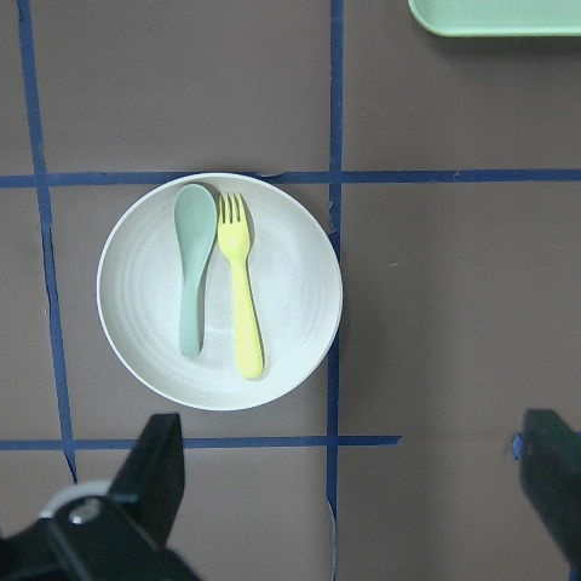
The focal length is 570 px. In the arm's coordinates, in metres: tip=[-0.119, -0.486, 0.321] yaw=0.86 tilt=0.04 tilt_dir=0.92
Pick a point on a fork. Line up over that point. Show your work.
Fork: at (234, 241)
Spot straight below the gripper: (316, 259)
Offset right in the picture ≈ -0.066 m
Offset up in the picture ≈ 0.017 m
Picture right, in the arm's axes = (cos(yaw), sin(yaw)) = (cos(0.86), sin(0.86)) = (0.652, 0.758)
Picture up, in the arm's axes = (-sin(yaw), cos(yaw)) = (-0.758, 0.652)
Move = offset right × picture right + offset up × picture up = -0.066 × (0.652, 0.758) + 0.017 × (-0.758, 0.652) = (-0.056, -0.039) m
Goal = tip + move = (-0.119, -0.486) + (-0.056, -0.039) = (-0.175, -0.525) m
Length of the move = √((-0.056)² + (-0.039)²) = 0.068 m
Lined up to begin with (within 0.02 m)? 0.068 ≥ 0.02, so no
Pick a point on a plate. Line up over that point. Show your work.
Plate: at (293, 263)
Spot straight below the gripper: (316, 259)
Offset right in the picture ≈ -0.019 m
Offset up in the picture ≈ -0.004 m
Picture right, in the arm's axes = (cos(yaw), sin(yaw)) = (cos(0.86), sin(0.86)) = (0.652, 0.758)
Picture up, in the arm's axes = (-sin(yaw), cos(yaw)) = (-0.758, 0.652)
Move = offset right × picture right + offset up × picture up = -0.019 × (0.652, 0.758) + (-0.004) × (-0.758, 0.652) = (-0.009, -0.017) m
Goal = tip + move = (-0.119, -0.486) + (-0.009, -0.017) = (-0.128, -0.503) m
Length of the move = √((-0.009)² + (-0.017)²) = 0.019 m
Lined up to begin with (within 0.02 m)? 0.019 < 0.02, so yes
